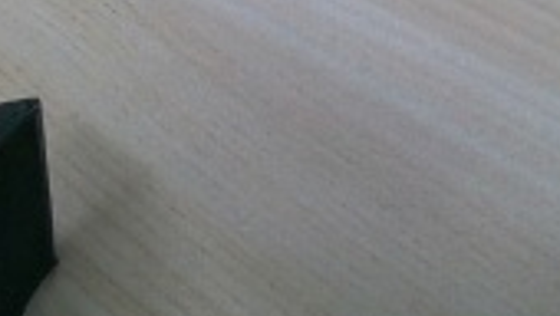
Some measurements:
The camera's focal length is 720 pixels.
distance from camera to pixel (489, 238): 3.9 inches
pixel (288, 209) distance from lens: 4.0 inches
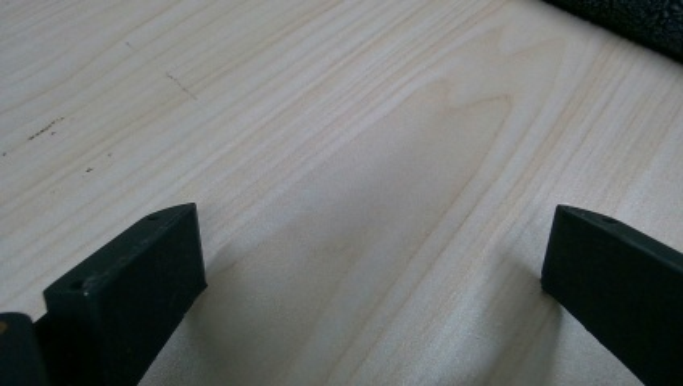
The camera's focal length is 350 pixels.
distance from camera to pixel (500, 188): 4.3 inches
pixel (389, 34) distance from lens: 5.6 inches
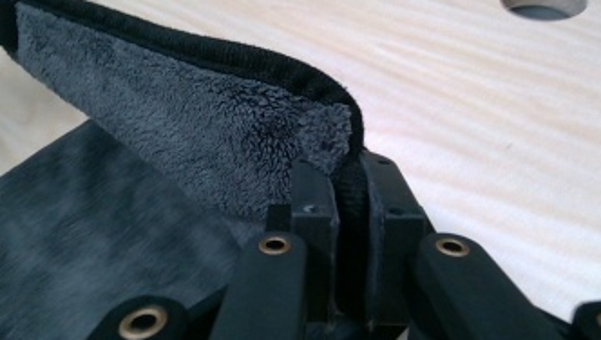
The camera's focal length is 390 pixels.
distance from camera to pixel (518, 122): 7.6 inches
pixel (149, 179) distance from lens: 7.8 inches
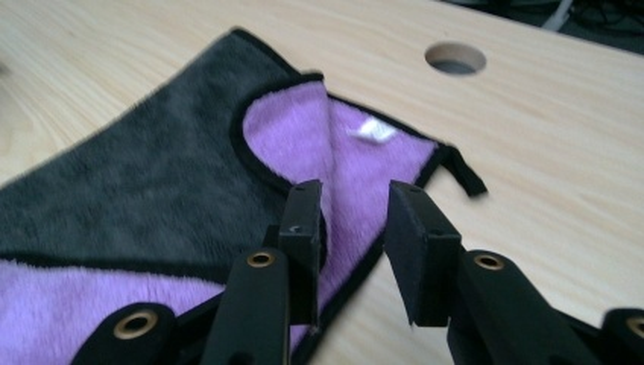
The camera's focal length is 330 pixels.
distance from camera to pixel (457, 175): 7.8 inches
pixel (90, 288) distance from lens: 6.1 inches
